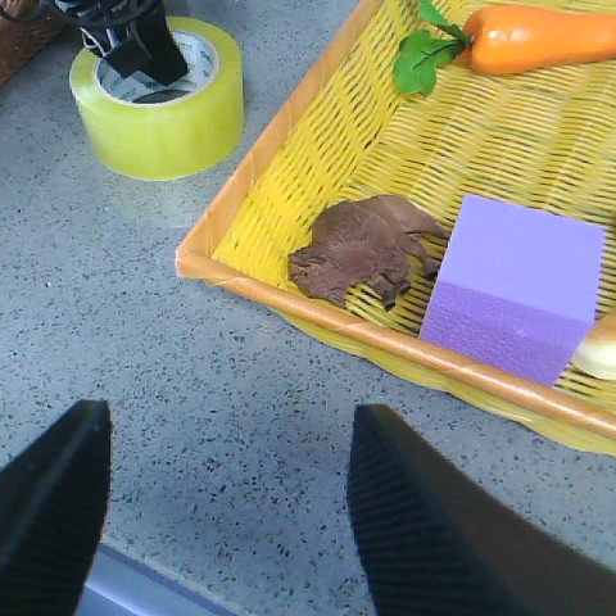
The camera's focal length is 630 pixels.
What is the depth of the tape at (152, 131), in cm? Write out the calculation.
Real span ≈ 10.6 cm
Edges: (86, 131), (241, 73)
Span in pixels = sqrt((241 - 86)^2 + (131 - 73)^2) = 165 px
Depth = focal length * real span / span in pixels = 630 * 10.6 / 165 = 40.5 cm
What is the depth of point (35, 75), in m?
0.48
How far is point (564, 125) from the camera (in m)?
0.41
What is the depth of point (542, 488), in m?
0.28
